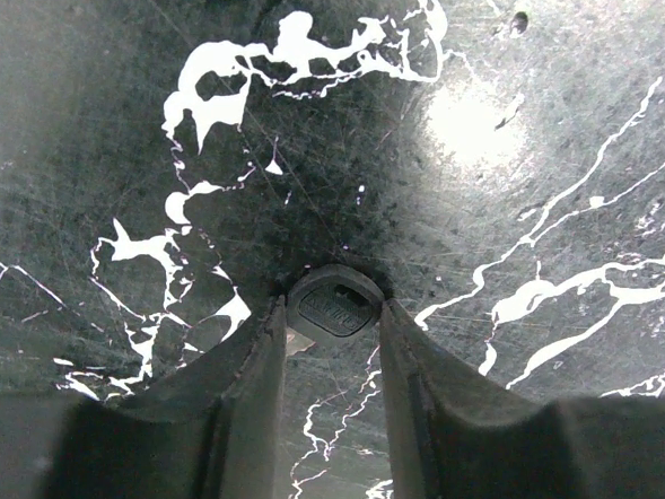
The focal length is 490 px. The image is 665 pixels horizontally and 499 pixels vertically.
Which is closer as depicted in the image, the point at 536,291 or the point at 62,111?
the point at 62,111

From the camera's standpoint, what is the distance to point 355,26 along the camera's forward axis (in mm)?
98

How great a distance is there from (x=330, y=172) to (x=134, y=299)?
2.92 inches

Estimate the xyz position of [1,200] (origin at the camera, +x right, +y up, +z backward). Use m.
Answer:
(-0.085, 0.013, -0.126)

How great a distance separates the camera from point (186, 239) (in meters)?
0.13

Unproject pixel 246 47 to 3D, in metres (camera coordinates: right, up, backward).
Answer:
(-0.018, 0.042, -0.101)

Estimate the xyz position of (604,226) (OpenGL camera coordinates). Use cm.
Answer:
(7.3, 0.6, -12.9)

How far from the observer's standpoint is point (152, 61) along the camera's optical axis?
0.339 ft

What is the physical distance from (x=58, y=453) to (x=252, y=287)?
0.11 metres

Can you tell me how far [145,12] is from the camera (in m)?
0.10

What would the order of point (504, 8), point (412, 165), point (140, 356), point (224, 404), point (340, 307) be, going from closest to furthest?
point (224, 404) < point (504, 8) < point (412, 165) < point (340, 307) < point (140, 356)

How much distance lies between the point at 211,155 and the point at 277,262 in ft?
0.12

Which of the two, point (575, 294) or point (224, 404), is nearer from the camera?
point (224, 404)

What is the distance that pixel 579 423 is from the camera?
3.5cm

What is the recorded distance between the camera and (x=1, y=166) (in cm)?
12.0

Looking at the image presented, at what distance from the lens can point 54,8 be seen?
9.7 centimetres

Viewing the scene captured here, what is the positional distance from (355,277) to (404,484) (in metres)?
0.06

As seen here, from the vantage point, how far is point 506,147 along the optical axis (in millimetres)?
115

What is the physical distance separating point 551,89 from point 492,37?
0.061 ft

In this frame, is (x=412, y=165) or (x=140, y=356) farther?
(x=140, y=356)

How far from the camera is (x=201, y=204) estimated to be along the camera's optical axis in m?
0.13

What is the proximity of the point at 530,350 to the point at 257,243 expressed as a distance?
9.7cm

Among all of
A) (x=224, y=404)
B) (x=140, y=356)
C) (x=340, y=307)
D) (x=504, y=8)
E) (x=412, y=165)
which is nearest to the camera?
(x=224, y=404)
